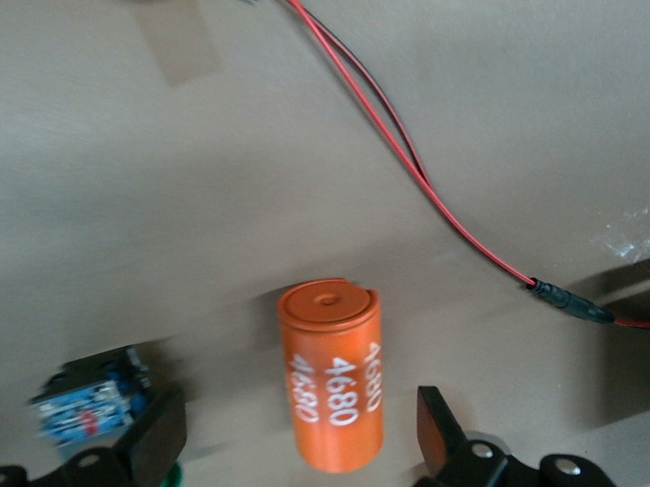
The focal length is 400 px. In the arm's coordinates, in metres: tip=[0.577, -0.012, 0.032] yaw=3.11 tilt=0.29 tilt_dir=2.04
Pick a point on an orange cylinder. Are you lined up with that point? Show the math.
Orange cylinder: pixel (336, 381)
Spot straight below the gripper: (302, 390)
Gap right in the image ≈ 0.014 m
Gap up in the image ≈ 0.005 m
Image right, in the arm's axes = (cos(yaw), sin(yaw)) = (cos(3.11), sin(3.11)) = (-1.000, 0.032)
Image up, in the arm's axes = (-sin(yaw), cos(yaw)) = (-0.032, -1.000)
Move = gap right × image right + gap up × image up = 0.014 × (-1.000, 0.032) + 0.005 × (-0.032, -1.000) = (-0.014, -0.005) m
Target = tip + move = (0.577, -0.012) + (-0.014, -0.005) = (0.563, -0.017) m
Length of the move = √((-0.014)² + (-0.005)²) = 0.015 m
Lined up (within 0.02 m)? 0.015 < 0.02, so yes
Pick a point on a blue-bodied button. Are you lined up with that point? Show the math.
Blue-bodied button: pixel (87, 407)
Spot straight below the gripper: (302, 390)
Gap right in the image ≈ -0.092 m
Gap up in the image ≈ -0.006 m
Image right, in the arm's axes = (cos(yaw), sin(yaw)) = (cos(3.11), sin(3.11)) = (-1.000, 0.032)
Image up, in the arm's axes = (-sin(yaw), cos(yaw)) = (-0.032, -1.000)
Move = gap right × image right + gap up × image up = -0.092 × (-1.000, 0.032) + (-0.006) × (-0.032, -1.000) = (0.092, 0.003) m
Target = tip + move = (0.577, -0.012) + (0.092, 0.003) = (0.669, -0.009) m
Length of the move = √(0.092² + 0.003²) = 0.092 m
Lined up (within 0.02 m)? 0.092 ≥ 0.02, so no
